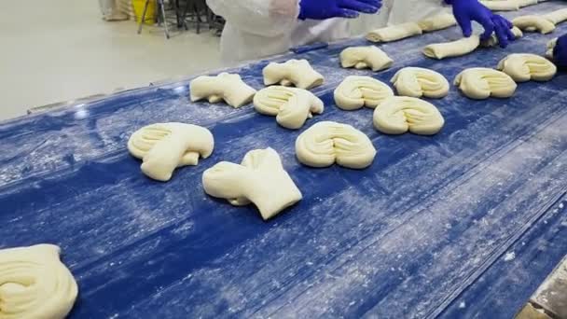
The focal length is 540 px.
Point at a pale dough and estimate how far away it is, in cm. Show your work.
Position in the image: (254, 183)
Endpoints: (202, 174), (300, 191)
Span in pixels = √((300 - 202)² + (191 - 174)²) = 99 px
Physical span ≈ 14.5 cm
Distance from the camera = focal length · physical span / span in pixels = 540 · 14.5 / 99 = 79.1 cm
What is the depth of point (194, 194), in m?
0.816
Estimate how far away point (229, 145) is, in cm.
93.2
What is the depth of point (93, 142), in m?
0.919
